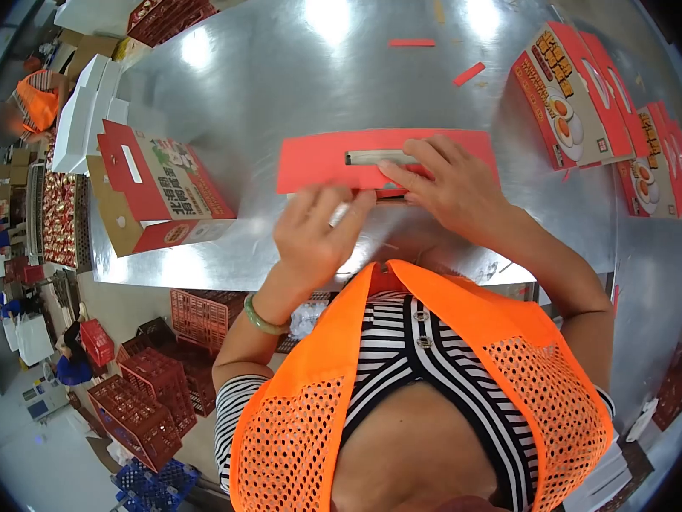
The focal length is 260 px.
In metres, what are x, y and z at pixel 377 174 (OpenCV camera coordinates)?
(0.044, -0.099, 0.305)

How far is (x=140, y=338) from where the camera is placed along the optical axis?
1281mm

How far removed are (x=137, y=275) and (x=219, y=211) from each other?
0.43 metres

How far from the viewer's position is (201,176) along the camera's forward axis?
55.2 cm

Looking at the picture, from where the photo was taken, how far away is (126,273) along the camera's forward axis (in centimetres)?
66.2

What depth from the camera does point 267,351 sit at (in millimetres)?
336

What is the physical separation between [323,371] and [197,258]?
0.55 metres

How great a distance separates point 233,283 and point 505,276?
64.1cm

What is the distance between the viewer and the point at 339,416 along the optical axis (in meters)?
0.17

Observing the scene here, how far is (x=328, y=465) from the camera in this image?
0.14 metres

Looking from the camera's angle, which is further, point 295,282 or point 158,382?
point 158,382

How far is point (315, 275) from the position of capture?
0.28 meters

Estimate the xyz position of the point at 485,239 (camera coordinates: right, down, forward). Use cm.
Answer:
(15.4, -1.7, 24.9)

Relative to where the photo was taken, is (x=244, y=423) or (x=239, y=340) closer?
(x=244, y=423)

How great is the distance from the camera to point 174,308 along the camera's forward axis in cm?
126.5

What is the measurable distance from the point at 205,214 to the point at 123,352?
4.760 ft

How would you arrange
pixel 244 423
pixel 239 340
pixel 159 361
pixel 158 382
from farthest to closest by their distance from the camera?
pixel 159 361
pixel 158 382
pixel 239 340
pixel 244 423

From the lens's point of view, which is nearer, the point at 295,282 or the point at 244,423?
the point at 244,423

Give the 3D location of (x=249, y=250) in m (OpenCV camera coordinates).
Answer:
(-0.215, -0.012, 0.587)

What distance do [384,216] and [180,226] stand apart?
406 millimetres

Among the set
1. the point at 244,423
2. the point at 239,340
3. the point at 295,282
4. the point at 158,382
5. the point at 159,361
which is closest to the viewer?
the point at 244,423

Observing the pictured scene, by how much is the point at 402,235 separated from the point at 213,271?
463 millimetres

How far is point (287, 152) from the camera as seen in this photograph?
323mm
